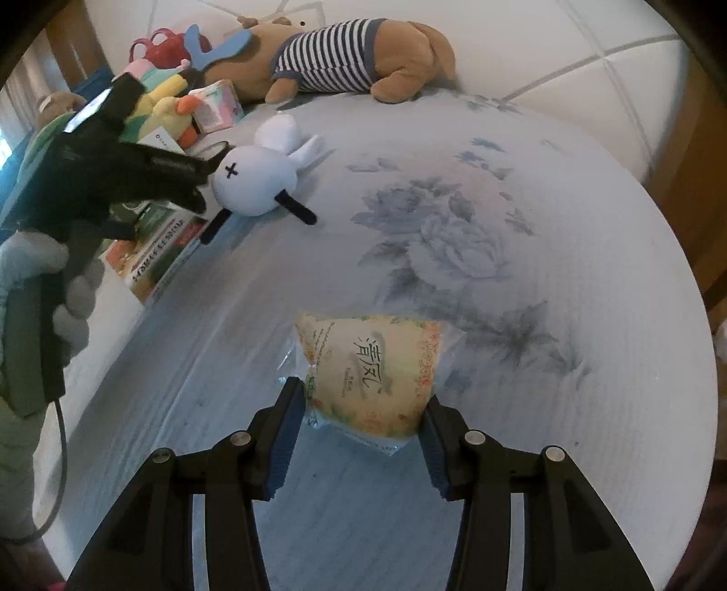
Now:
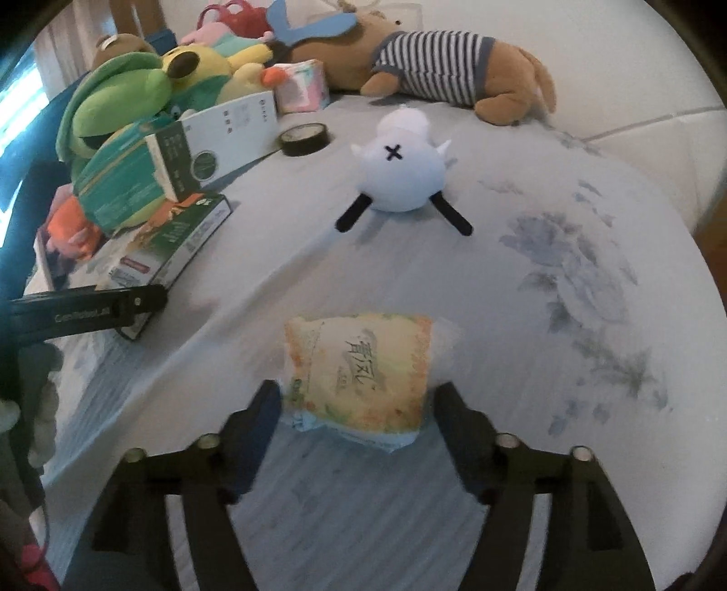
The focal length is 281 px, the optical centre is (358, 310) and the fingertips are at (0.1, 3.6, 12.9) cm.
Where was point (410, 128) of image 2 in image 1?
[271, 136]
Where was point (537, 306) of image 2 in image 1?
[379, 276]
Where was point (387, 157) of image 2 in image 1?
[227, 176]
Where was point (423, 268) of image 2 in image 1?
[272, 262]
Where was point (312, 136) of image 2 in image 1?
[217, 153]
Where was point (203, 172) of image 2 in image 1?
[133, 203]
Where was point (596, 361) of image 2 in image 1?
[454, 323]
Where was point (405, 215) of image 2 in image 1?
[268, 216]
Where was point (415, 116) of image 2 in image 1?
[282, 121]
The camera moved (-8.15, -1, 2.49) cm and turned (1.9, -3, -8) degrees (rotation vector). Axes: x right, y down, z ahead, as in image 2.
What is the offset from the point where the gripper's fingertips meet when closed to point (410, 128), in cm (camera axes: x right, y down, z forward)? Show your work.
In image 1: (271, 136)
Lens distortion: too large to triangulate
Estimated depth: about 18.6 cm
Right of the camera: about 4.1 cm
Down from the camera: about -14.4 cm
From the fingertips = (right, down, depth) - fingertips = (4.1, -14.4, 18.6) - (0.1, 3.6, 12.9) = (4.0, -18.0, 5.7) cm
Is that point where the fingertips would close? no
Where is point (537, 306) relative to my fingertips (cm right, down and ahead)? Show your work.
In image 1: (379, 276)
Lens distortion: too large to triangulate
Estimated depth: about 13.9 cm
Right of the camera: about 10.4 cm
Down from the camera: about -0.2 cm
From the fingertips = (right, down, depth) - fingertips = (10.4, -0.2, 13.9) - (0.1, 3.6, 12.9) = (10.3, -3.8, 1.0) cm
Is that point where the fingertips would close? no
